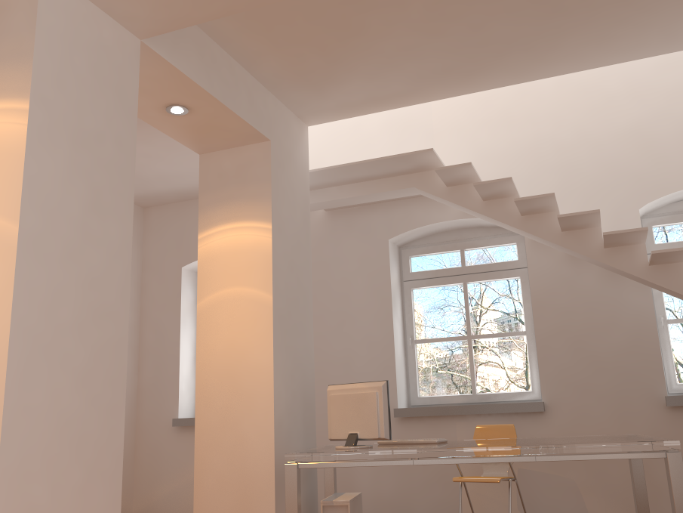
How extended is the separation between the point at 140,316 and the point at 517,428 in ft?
13.9

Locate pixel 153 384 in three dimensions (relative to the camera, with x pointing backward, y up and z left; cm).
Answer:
(-728, -138, 203)

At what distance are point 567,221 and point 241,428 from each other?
284cm

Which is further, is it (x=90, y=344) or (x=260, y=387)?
(x=260, y=387)

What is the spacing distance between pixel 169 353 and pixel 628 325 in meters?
4.62

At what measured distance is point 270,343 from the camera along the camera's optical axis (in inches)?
185

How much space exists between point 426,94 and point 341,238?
6.54ft

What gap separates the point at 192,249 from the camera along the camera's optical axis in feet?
24.4

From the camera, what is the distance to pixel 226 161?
517cm

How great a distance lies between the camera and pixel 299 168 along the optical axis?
5.50 m

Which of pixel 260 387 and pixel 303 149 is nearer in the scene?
pixel 260 387

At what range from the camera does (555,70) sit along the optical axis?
496 cm

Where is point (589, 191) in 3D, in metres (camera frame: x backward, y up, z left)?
(-5.98, 0.58, -2.23)

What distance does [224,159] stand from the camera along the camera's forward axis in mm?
5178

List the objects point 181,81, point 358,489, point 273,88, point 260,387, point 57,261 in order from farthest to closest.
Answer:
point 358,489
point 273,88
point 260,387
point 181,81
point 57,261

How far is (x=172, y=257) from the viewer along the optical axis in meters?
7.53

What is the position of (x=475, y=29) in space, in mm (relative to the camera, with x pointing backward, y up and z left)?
(-4395, 1500, -885)

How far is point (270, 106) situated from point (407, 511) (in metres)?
3.72

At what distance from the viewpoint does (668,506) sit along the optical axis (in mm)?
5270

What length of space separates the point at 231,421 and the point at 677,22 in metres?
4.05

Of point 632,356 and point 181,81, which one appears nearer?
point 181,81

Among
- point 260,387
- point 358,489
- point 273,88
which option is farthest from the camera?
point 358,489

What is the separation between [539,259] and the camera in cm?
602
